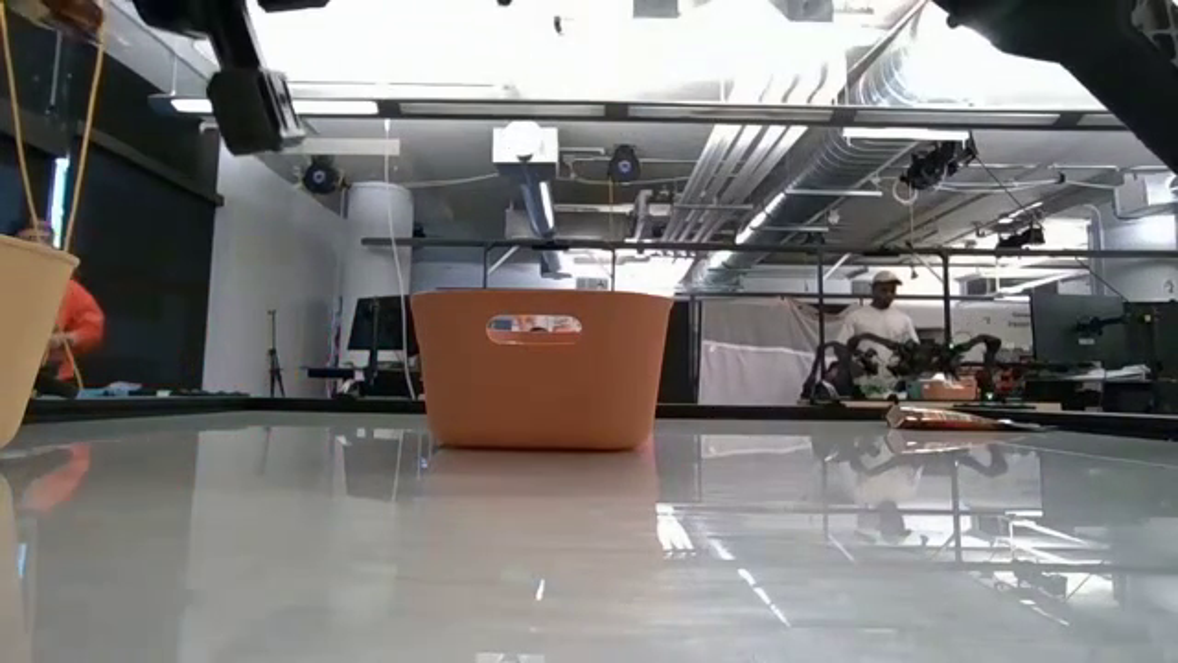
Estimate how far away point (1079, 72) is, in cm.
34.9
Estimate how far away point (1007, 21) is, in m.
0.341
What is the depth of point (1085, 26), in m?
0.324
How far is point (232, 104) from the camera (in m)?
0.243
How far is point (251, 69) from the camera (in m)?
0.244
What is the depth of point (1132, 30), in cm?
31.6
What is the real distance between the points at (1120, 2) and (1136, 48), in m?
0.032
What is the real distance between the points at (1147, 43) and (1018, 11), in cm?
6.4
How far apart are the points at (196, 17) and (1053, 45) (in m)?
0.438
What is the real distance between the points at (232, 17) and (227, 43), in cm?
1.4
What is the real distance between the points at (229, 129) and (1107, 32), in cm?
43.9
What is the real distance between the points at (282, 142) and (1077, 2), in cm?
40.3
